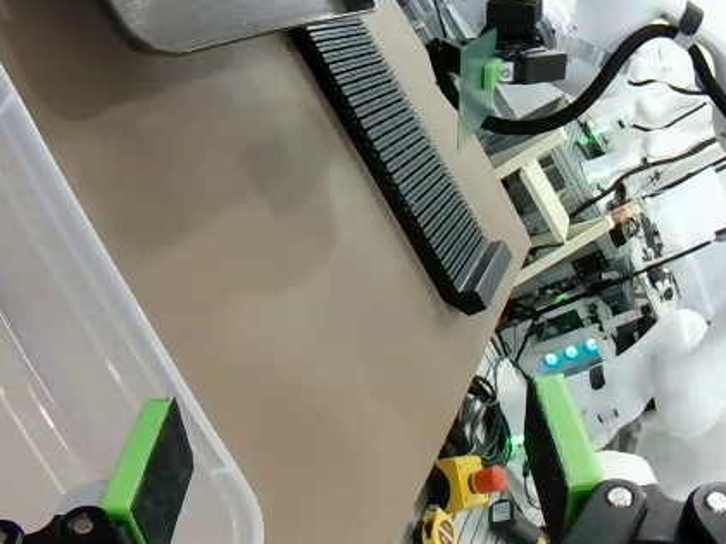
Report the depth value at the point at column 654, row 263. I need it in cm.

around 240.5 cm

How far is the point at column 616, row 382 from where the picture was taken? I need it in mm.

around 978 mm

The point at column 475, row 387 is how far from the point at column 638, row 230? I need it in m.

around 1.895 m

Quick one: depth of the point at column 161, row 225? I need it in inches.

around 18.5 in

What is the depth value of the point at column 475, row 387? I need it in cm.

around 102.8 cm

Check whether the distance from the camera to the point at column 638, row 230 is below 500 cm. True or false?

true

